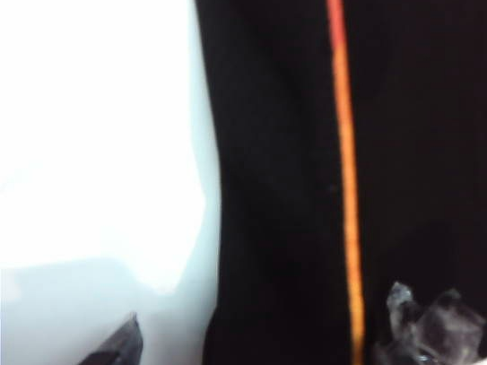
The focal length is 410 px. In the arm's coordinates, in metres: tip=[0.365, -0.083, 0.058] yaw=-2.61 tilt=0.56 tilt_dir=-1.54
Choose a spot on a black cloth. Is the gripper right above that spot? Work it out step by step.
Black cloth: pixel (461, 42)
Going straight down, the gripper lands at: (235, 291)
Gap right in the picture ~ 0.076 m
Gap up in the picture ~ 0.082 m
Picture right, in the arm's axes = (cos(yaw), sin(yaw)) = (cos(-2.61), sin(-2.61)) = (-0.862, -0.507)
Picture up, in the arm's axes = (-sin(yaw), cos(yaw)) = (0.507, -0.862)
Move = gap right * picture right + gap up * picture up = 0.076 * (-0.862, -0.507) + 0.082 * (0.507, -0.862) = (-0.024, -0.109) m
Target = tip + move = (0.365, -0.083) + (-0.024, -0.109) = (0.341, -0.192) m
Distance to move = sqrt((-0.024)**2 + (-0.109)**2) = 0.112 m
Lined up (within 0.02 m)? 0.112 >= 0.02, so no
